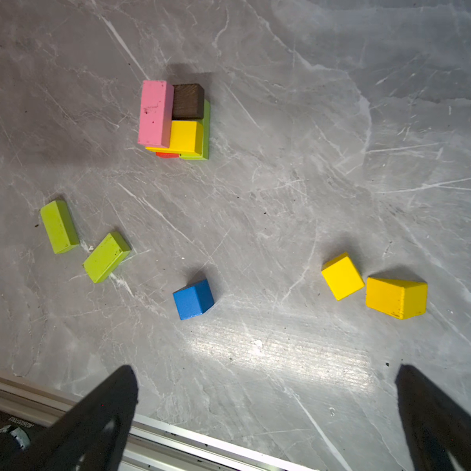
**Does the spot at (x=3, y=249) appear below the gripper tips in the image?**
No.

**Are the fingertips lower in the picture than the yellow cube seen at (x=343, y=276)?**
Yes.

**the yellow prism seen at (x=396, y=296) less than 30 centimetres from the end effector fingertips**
Yes.

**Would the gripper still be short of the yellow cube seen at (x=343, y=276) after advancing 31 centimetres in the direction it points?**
No.

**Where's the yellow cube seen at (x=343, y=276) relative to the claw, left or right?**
Right.

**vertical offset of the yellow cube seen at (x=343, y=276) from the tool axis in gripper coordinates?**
Down 6.0 centimetres.

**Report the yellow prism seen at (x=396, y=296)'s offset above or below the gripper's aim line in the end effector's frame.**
Down 7.3 centimetres.

